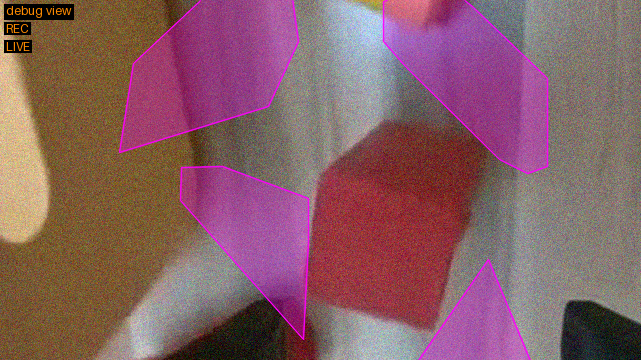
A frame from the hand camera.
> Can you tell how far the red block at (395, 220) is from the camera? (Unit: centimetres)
13.9 cm
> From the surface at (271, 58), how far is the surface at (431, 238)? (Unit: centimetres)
8.5 cm
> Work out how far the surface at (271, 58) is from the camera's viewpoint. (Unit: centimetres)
19.9 cm
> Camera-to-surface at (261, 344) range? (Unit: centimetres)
8.7 cm
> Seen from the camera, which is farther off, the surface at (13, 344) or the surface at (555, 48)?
the surface at (555, 48)
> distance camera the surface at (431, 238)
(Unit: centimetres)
13.8 cm
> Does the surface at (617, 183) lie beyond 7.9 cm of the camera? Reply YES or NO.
YES
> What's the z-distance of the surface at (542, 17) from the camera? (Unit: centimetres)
17.4 cm
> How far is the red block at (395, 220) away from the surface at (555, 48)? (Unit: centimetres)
7.3 cm
